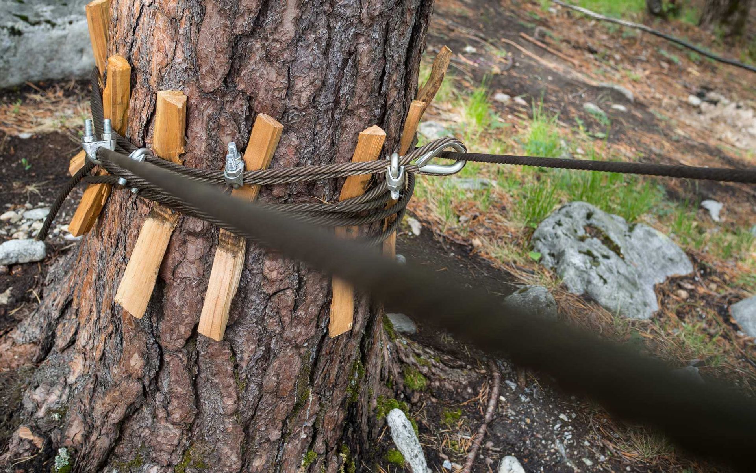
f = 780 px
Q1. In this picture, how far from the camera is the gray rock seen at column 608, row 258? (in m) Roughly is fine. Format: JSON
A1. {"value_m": 2.10}

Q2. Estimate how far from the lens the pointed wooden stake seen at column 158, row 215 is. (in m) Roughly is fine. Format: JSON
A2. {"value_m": 1.18}

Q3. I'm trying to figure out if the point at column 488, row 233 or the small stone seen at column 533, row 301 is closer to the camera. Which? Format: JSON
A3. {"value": "small stone seen at column 533, row 301"}

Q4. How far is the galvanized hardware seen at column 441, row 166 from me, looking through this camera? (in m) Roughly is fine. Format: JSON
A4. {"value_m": 1.14}

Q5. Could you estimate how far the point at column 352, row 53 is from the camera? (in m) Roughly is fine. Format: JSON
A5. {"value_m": 1.12}

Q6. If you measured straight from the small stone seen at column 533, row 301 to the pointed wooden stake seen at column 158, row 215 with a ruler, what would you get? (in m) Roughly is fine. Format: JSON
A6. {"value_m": 0.98}

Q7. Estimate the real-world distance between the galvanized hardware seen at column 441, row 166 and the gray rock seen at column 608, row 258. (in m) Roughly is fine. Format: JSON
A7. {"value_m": 1.11}

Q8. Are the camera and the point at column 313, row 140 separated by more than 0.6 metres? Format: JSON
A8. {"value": true}

